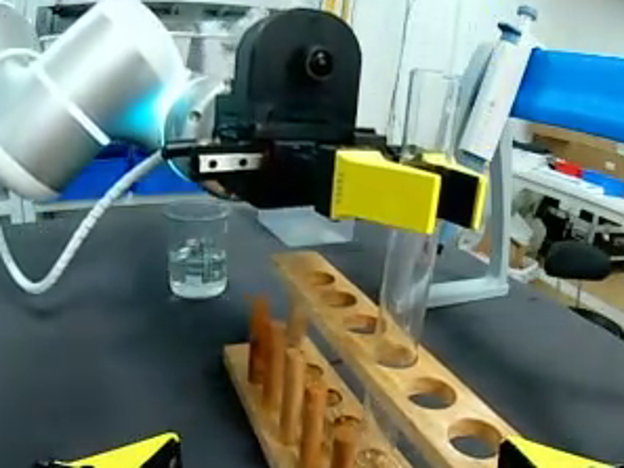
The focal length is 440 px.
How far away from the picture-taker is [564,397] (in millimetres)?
292

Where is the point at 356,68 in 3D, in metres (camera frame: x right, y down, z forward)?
(0.024, -0.096, 0.242)

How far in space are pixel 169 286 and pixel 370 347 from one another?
0.299 meters

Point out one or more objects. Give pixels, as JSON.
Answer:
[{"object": "rack", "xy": [364, 466]}, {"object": "beaker", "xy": [198, 250]}]

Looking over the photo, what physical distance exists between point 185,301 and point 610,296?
300.4 centimetres

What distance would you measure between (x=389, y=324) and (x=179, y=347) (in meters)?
0.208

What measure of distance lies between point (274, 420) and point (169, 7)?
6.259 ft

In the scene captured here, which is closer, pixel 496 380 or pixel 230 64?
pixel 496 380

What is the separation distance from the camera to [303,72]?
22.6 centimetres

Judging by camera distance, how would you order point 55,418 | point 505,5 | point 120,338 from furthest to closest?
point 505,5
point 120,338
point 55,418

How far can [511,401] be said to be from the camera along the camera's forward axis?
0.290 meters

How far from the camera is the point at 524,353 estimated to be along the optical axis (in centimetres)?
35.8

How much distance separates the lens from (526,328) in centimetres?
40.3

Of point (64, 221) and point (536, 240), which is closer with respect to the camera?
point (64, 221)

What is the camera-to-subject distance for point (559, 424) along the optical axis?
0.261 metres

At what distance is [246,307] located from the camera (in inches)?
16.09

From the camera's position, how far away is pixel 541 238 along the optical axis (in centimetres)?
289.1

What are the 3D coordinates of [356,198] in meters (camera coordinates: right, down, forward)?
(0.016, -0.013, 0.159)
